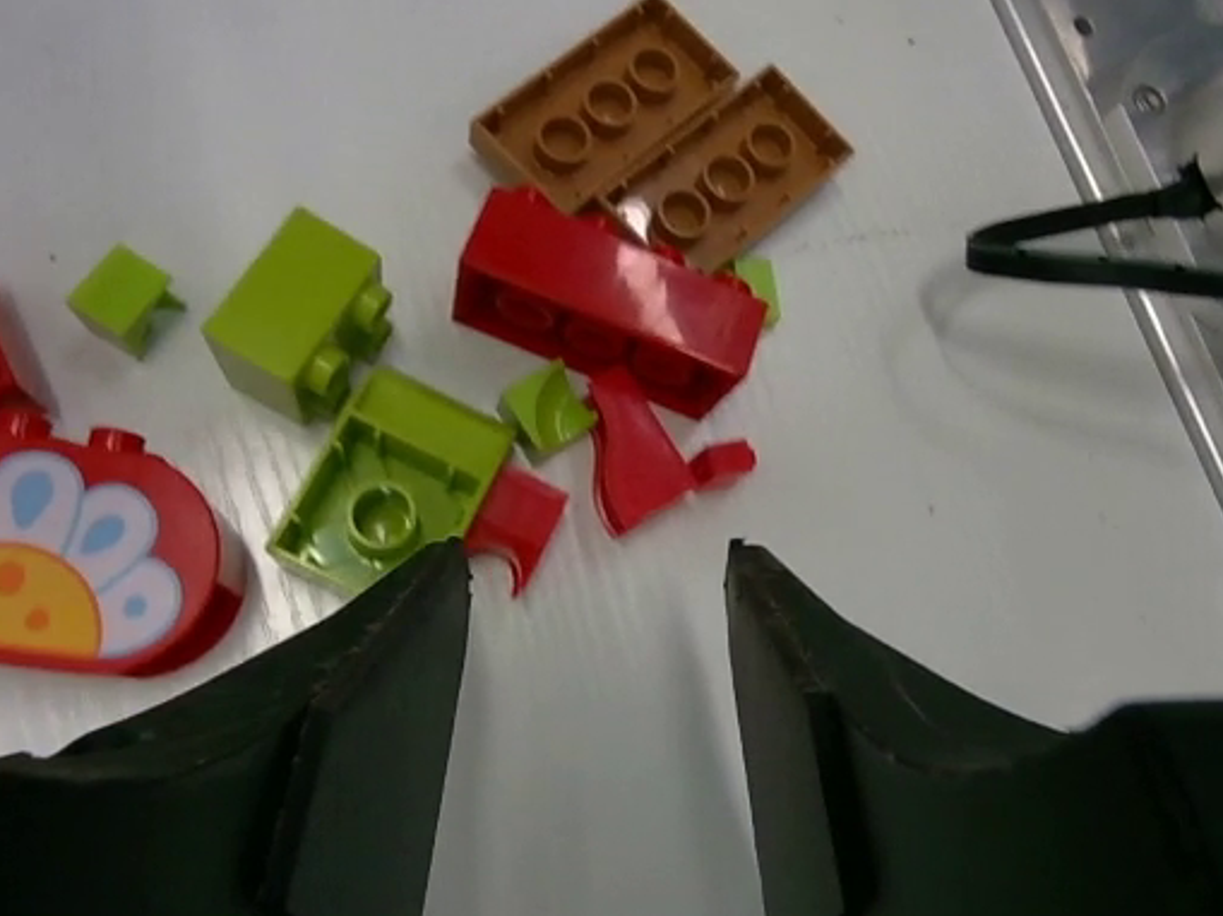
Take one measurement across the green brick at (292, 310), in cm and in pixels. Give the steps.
True size ≈ 2.9 cm
Edges: (243, 275), (360, 359)
Apparent size = √((360 - 243)² + (359 - 275)²) = 144 px
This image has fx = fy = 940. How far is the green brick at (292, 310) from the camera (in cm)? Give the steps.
Distance = focal length × true size / apparent size = 940 × 2.9 / 144 = 18.9 cm
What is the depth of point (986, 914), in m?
0.052
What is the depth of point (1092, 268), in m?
0.202
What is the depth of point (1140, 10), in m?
0.276
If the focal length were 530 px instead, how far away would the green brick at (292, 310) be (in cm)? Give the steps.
Distance = focal length × true size / apparent size = 530 × 2.9 / 144 = 10.7 cm
